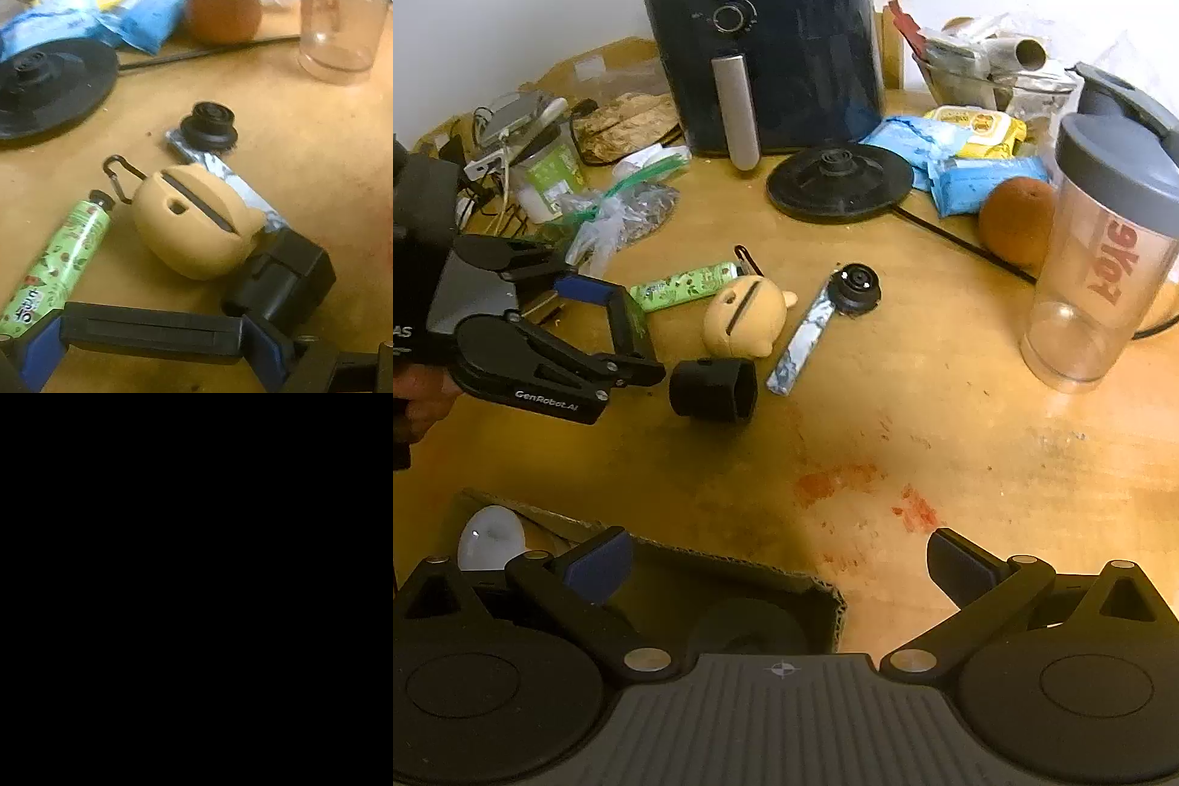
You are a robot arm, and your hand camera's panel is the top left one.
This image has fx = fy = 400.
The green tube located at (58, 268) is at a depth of 0.206 meters.
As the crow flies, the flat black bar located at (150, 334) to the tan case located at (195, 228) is 0.071 meters.
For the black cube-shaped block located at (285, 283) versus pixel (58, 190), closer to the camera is the black cube-shaped block located at (285, 283).
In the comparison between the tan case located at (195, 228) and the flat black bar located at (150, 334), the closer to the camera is the flat black bar.
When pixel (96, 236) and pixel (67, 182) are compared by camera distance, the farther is pixel (67, 182).
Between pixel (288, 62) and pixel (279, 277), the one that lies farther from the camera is pixel (288, 62).
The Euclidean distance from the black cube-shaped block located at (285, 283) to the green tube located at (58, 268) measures 0.122 meters.
